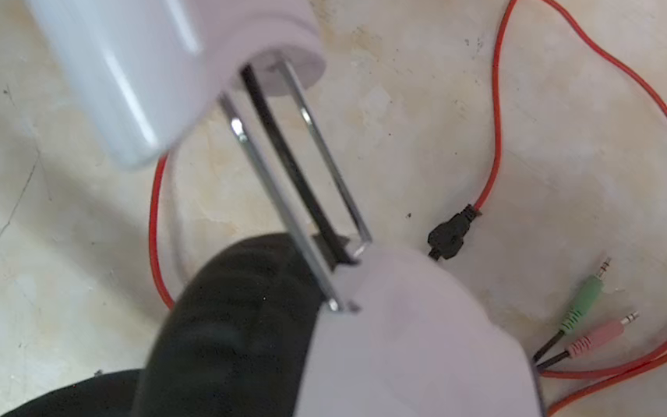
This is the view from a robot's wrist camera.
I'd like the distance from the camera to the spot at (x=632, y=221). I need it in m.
about 0.283 m

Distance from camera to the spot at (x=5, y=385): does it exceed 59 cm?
no

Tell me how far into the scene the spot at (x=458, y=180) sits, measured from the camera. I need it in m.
about 0.277 m

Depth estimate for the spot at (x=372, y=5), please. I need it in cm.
about 28.5 cm

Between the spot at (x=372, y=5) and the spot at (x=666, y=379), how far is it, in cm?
about 25.2 cm

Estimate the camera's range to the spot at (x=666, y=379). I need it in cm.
about 27.4 cm

